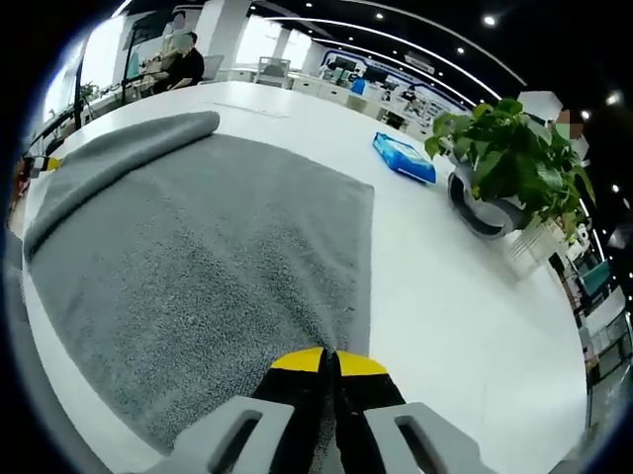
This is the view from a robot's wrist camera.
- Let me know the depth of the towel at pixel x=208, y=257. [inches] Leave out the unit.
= 5.1
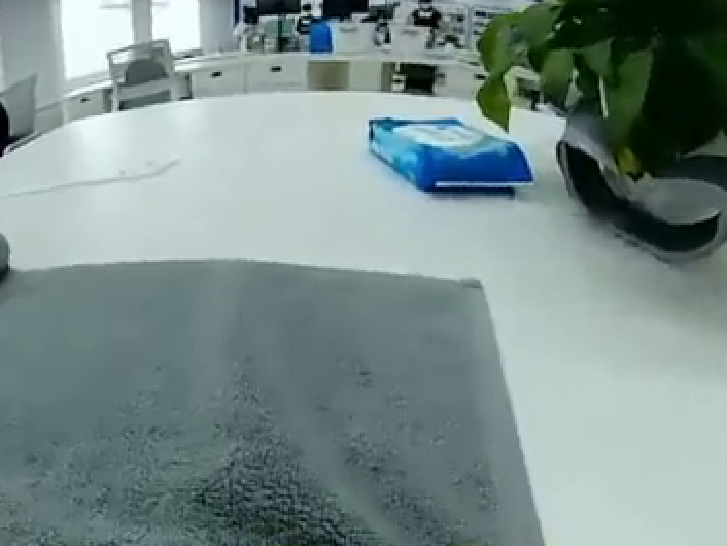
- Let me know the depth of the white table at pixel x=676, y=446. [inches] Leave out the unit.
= 5.5
